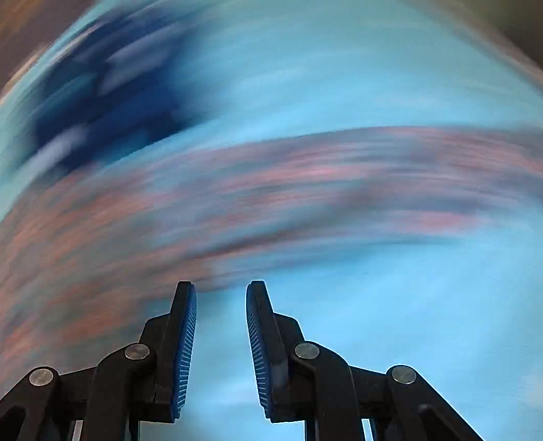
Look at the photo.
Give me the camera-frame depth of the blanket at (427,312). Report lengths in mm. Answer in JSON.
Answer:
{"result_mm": 157}
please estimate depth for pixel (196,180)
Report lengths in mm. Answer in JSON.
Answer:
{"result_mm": 235}
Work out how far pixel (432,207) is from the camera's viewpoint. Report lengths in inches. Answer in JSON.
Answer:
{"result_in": 7.3}
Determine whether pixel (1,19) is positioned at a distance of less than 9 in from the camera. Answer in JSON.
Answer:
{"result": false}
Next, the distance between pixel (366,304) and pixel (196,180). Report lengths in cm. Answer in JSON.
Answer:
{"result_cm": 15.0}
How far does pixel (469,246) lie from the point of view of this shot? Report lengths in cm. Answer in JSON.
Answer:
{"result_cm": 17.0}
